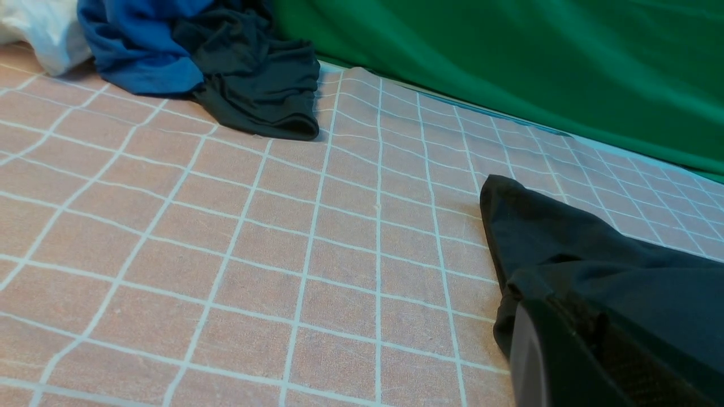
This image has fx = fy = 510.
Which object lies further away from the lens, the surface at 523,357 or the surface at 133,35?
surface at 133,35
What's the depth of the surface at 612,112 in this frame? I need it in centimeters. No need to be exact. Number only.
66
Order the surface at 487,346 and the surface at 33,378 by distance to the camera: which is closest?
surface at 33,378
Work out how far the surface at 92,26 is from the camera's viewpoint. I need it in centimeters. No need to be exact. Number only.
43
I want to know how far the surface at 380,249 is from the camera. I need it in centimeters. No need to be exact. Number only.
36
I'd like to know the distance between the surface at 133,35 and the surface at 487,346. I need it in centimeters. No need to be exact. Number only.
37
